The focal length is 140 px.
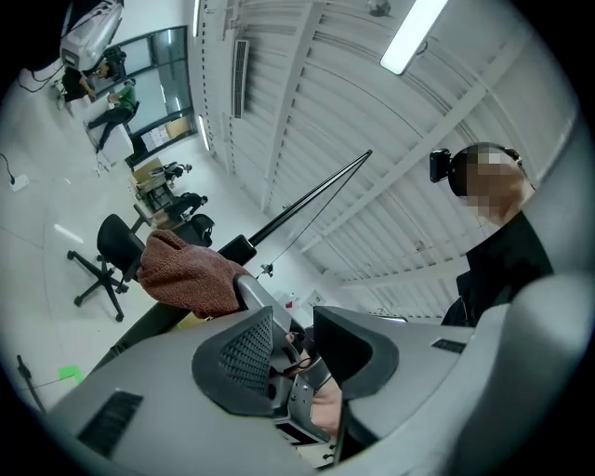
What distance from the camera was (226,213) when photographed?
3.763 meters

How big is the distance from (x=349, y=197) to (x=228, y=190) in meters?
3.632

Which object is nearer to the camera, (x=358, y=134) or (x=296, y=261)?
(x=358, y=134)

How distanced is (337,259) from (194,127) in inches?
235.82

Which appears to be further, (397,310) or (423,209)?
(397,310)

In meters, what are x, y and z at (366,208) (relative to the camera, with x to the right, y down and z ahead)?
(1.070, -0.376, 1.925)

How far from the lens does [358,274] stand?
3131 millimetres

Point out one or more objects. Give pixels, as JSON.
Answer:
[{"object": "cloth", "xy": [186, 274]}]

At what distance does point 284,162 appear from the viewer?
2484mm

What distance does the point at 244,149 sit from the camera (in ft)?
10.201

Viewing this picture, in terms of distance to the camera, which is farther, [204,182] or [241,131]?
[204,182]

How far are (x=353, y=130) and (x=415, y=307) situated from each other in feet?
11.718

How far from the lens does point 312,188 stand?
8.017ft

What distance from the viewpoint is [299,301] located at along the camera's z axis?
338.1cm

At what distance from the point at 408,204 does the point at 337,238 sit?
158.2cm

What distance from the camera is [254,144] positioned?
2.727 meters

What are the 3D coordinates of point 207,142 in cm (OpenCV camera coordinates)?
(-260.1, -274.8, 336.9)

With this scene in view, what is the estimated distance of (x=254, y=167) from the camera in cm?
332.1
